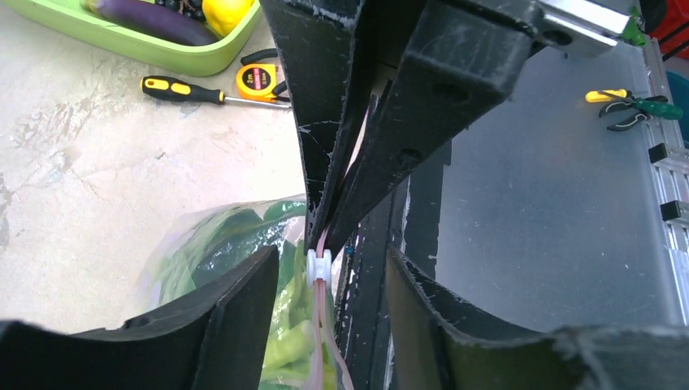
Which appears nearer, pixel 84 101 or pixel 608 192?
pixel 84 101

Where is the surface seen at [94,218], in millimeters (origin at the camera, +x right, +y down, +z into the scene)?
(-294, 25, 401)

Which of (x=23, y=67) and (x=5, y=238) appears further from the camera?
(x=23, y=67)

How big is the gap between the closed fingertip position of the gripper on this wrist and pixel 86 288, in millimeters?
364

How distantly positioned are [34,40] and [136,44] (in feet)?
0.543

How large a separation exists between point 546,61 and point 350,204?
0.709 metres

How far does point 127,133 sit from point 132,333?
0.468 m

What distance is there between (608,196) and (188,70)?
2.213ft

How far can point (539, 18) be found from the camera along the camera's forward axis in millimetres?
64

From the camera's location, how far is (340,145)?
10.9 cm

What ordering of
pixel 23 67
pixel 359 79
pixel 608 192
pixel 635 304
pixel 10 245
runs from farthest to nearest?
pixel 608 192
pixel 635 304
pixel 23 67
pixel 10 245
pixel 359 79

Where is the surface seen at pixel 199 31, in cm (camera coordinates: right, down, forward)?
(-20.6, -22.7, 47.8)

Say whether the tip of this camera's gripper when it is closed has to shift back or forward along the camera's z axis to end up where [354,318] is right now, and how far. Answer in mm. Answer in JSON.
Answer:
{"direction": "forward", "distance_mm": 274}

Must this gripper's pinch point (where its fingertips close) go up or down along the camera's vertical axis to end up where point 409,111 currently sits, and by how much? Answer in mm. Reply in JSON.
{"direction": "up", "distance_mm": 45}

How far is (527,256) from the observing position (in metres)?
0.501

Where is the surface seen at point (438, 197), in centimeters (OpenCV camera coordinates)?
(12.8, 0.1, 50.3)

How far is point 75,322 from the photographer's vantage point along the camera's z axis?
36.1cm

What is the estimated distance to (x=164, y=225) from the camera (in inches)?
16.33

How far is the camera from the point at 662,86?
708 mm

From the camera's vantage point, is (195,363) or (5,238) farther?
(5,238)

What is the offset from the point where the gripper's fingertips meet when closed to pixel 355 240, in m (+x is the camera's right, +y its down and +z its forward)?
(0.016, 0.033, 0.311)

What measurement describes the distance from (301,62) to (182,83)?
445mm

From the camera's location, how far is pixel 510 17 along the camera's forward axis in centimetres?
6.2

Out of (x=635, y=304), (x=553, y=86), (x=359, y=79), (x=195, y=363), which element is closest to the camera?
(x=195, y=363)

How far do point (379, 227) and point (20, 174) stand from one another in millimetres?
431

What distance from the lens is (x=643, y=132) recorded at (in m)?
0.649

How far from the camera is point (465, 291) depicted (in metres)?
0.461
